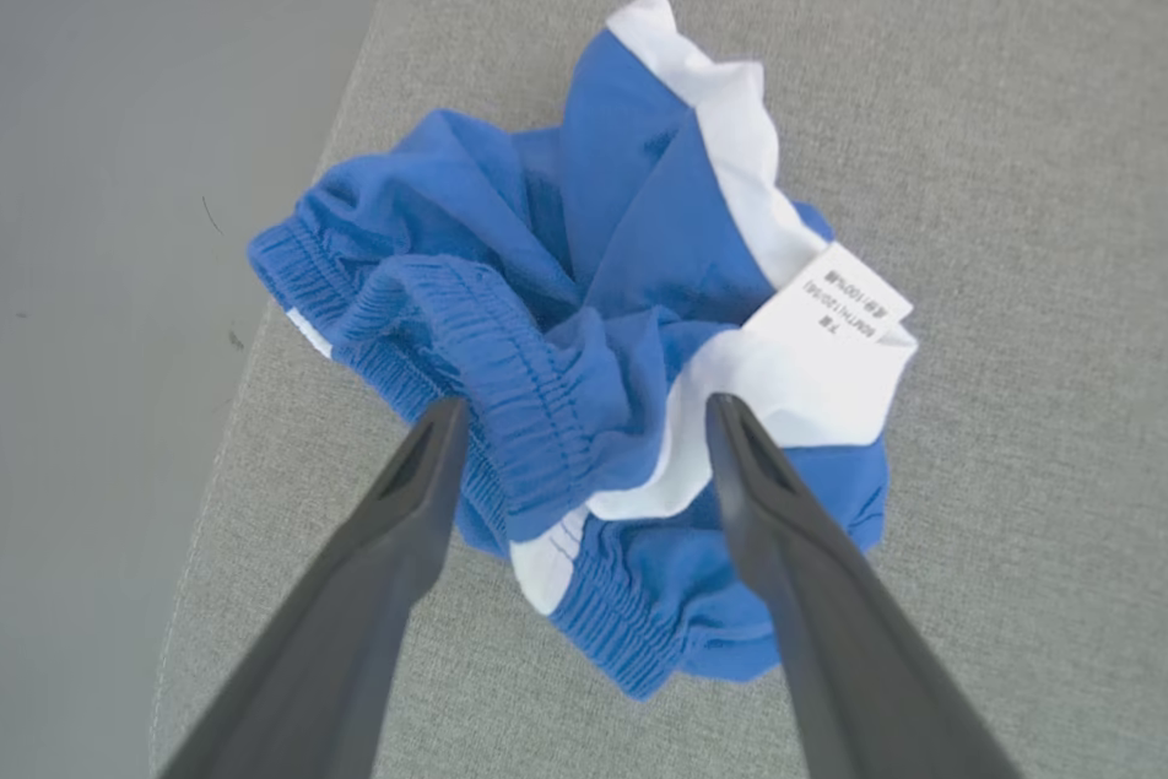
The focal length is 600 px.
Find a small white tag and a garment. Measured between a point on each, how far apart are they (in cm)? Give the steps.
Small white tag: at (836, 298), depth: about 13.0 cm
Garment: at (459, 290), depth: about 12.2 cm
Difference in the image plane: about 8.1 cm
Depth difference = 13.0 - 12.2 = 0.8 cm
Straight-line distance = sqrt(difference in the image plane^2 + depth difference^2) = sqrt(8.1^2 + 0.8^2) = 8.1 cm
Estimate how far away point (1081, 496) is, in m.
0.169
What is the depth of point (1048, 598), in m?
0.167
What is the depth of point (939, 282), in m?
0.184
